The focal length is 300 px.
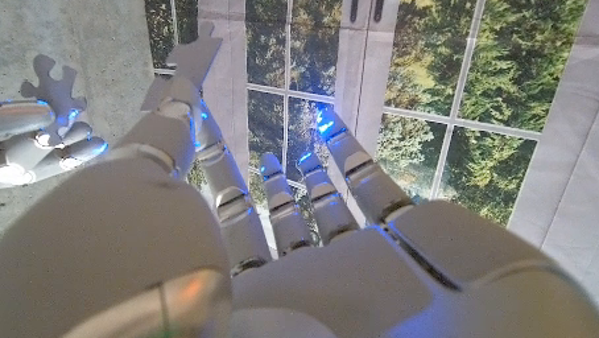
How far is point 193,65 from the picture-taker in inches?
5.58

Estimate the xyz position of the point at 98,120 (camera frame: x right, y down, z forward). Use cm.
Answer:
(-55.5, -12.1, 79.4)

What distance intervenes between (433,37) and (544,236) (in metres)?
0.33

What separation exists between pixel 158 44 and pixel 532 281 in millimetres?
970

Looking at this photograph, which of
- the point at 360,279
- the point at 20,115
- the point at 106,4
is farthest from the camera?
the point at 106,4

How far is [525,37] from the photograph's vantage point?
0.42 metres

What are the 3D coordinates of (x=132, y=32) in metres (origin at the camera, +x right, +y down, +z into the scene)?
(-0.470, -0.352, 0.818)

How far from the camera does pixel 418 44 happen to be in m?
0.49

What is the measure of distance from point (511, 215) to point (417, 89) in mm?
240

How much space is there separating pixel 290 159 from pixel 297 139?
0.05 m

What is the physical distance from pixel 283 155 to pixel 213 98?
9.74 inches

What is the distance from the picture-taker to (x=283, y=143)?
69.6cm

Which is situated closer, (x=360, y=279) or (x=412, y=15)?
(x=360, y=279)

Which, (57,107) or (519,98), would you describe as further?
(519,98)

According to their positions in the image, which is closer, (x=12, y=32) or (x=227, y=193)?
(x=227, y=193)

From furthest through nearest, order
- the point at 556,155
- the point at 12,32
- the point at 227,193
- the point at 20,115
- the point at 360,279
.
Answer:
the point at 12,32, the point at 556,155, the point at 20,115, the point at 227,193, the point at 360,279

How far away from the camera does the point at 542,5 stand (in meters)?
0.41

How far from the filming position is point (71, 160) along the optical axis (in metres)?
0.21

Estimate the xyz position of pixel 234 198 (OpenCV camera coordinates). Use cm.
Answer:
(-3.0, 1.3, 13.4)

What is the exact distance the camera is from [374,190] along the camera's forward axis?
0.11 metres

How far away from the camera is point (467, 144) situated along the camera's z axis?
49.4 cm

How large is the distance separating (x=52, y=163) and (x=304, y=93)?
482 mm

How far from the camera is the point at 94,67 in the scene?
0.76 meters
